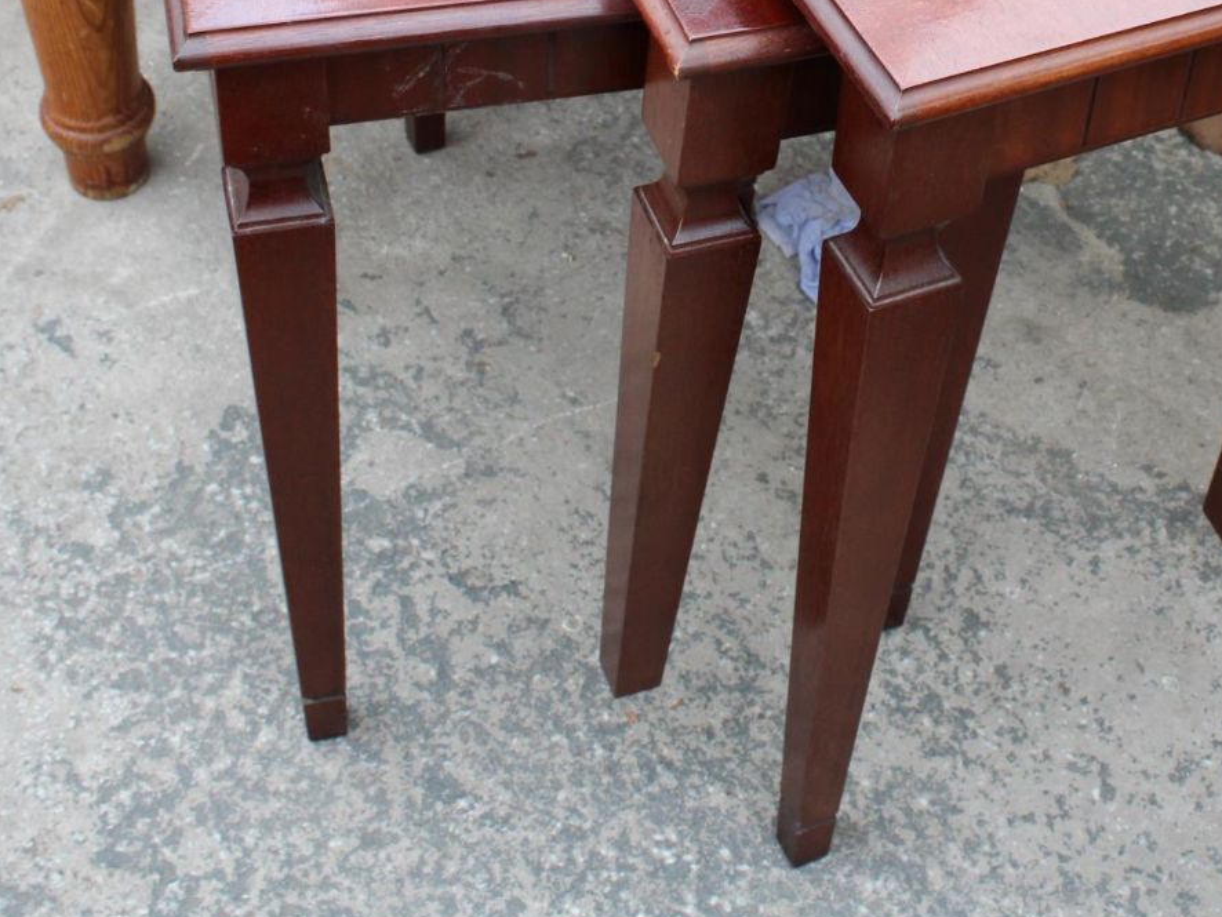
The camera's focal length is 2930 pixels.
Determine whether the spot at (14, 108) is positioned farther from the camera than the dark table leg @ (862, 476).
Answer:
Yes
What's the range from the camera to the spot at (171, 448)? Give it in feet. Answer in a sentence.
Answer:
The camera is separated from the spot at (171, 448) by 6 feet.
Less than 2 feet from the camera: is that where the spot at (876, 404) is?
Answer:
No
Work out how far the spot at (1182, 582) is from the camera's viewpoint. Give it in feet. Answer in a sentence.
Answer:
Relative to the camera, the spot at (1182, 582) sits at a depth of 6 feet.
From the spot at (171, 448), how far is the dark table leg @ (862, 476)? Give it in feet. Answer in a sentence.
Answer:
The vector from the spot at (171, 448) to the dark table leg @ (862, 476) has a length of 2 feet.
